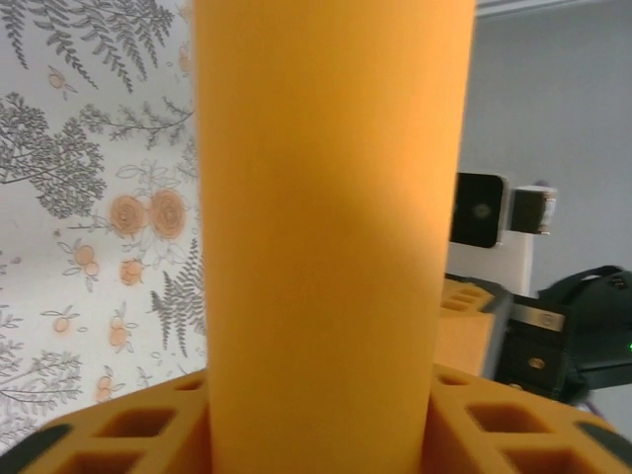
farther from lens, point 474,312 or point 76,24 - Point 76,24
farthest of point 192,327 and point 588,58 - Point 588,58
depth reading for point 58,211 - 22.1 cm
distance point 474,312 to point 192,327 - 24.8 cm
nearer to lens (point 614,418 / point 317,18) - Point 317,18
